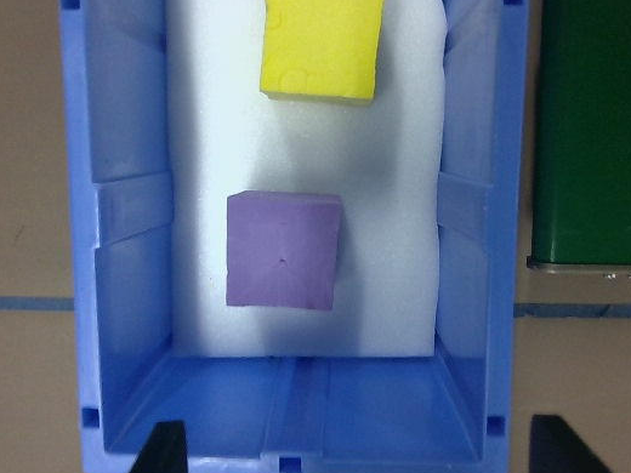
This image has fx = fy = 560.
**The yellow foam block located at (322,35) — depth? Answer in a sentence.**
The depth is 28.0 centimeters.

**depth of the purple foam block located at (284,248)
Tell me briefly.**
Estimated at 29.5 centimeters.

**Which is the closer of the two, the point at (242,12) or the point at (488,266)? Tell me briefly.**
Closer: the point at (488,266)

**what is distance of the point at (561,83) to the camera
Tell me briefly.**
30.0 centimeters from the camera.

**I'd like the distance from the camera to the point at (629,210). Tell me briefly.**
Around 30.6 centimeters.

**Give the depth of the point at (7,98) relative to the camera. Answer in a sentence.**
It's about 38.4 centimeters away.

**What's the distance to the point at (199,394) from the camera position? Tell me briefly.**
Looks like 32.6 centimeters.

